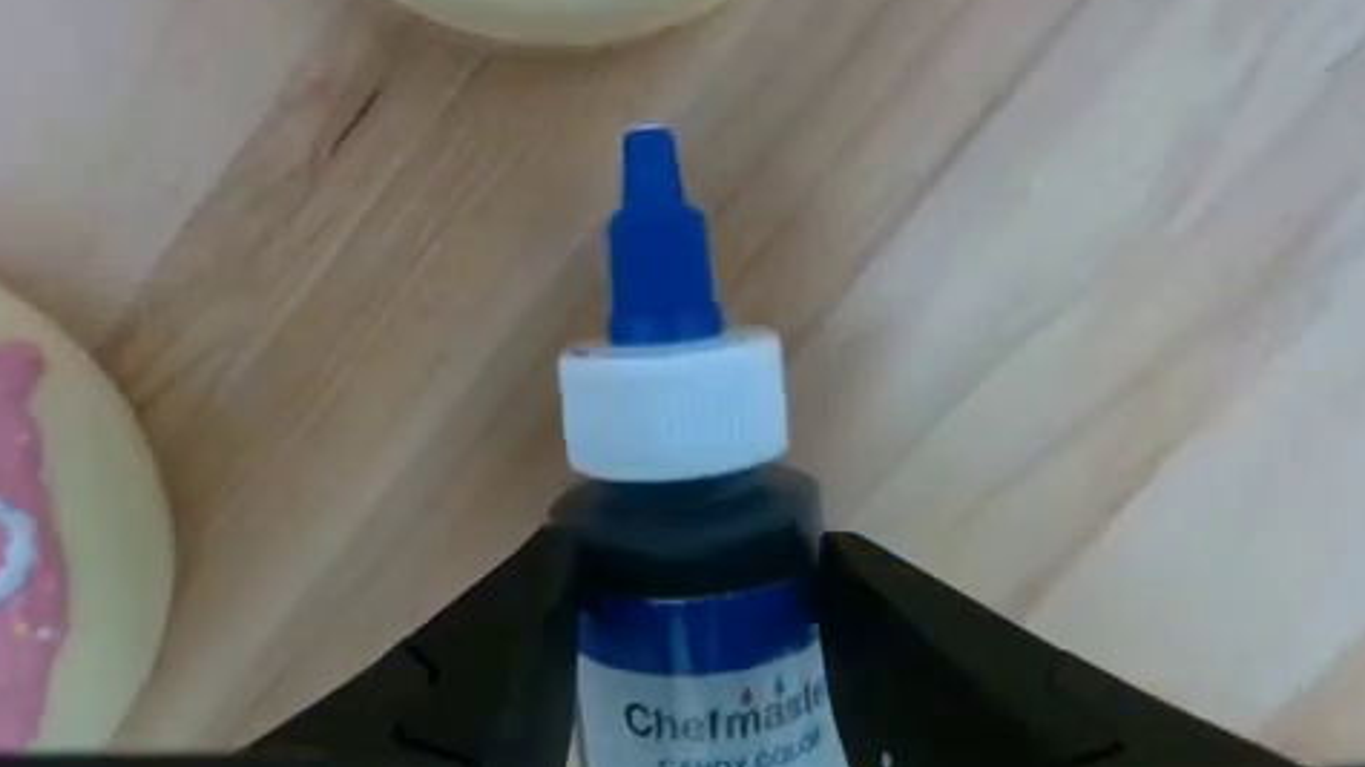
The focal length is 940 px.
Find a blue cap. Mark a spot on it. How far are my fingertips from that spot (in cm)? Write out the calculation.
Where the fingertips would meet: at (704, 569), depth ~ 10.9 cm
Blue cap: at (665, 308), depth ~ 10.5 cm
Ahead = object depth - fingertip depth = 10.5 - 10.9 = -0.4 cm
Right of the fingertips ~ -0.5 cm
Down from the fingertips ~ -3.0 cm
Total distance = sqrt(ahead**2 + right**2 + down**2) = sqrt((-0.4)**2 + (-0.5)**2 + (-3.0)**2) = 3.1 cm
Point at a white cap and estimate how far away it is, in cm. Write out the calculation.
Position in the image: (673, 406)
Edge pixels: (566, 420), (786, 398)
Size in pixels = sqrt((786 - 566)**2 + (420 - 398)**2) = 221 px
Physical size ~ 2.5 cm
Distance = focal length * physical size / size in pixels = 940 * 2.5 / 221 = 10.6 cm
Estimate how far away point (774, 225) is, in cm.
12.8
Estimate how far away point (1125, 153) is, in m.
0.13
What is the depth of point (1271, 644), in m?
0.14
